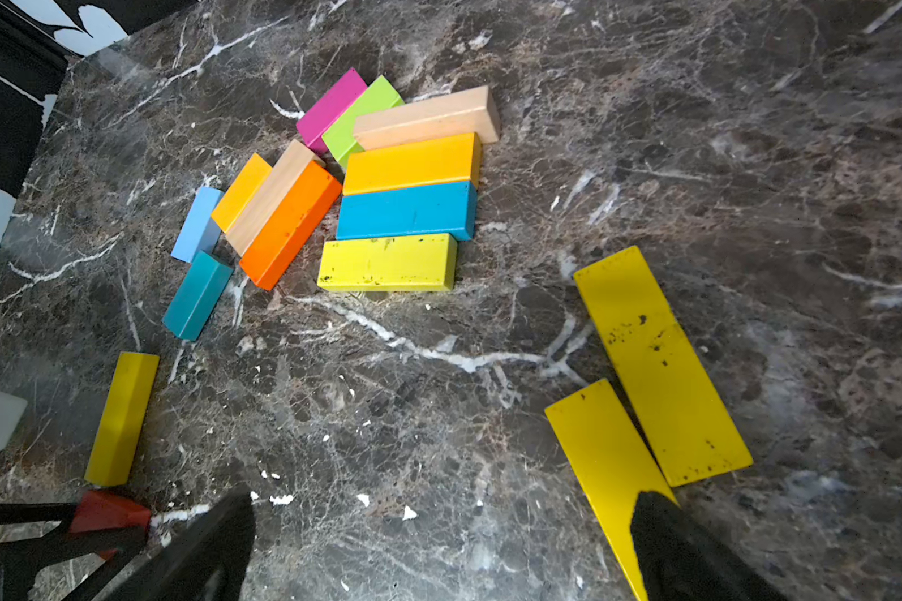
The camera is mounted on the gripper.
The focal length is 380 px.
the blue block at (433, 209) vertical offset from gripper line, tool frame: Up 2.9 cm
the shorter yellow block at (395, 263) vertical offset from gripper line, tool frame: Up 0.2 cm
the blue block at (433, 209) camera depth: 22.3 cm
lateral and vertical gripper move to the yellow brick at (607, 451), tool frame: Right 6.9 cm, then down 3.7 cm
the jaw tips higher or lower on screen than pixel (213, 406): Lower
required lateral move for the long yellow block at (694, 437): Right
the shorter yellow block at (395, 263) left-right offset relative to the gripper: Left 2.6 cm
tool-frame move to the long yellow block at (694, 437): Right 9.8 cm, then down 2.4 cm, then forward 4.7 cm
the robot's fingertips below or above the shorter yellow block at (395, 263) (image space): Below
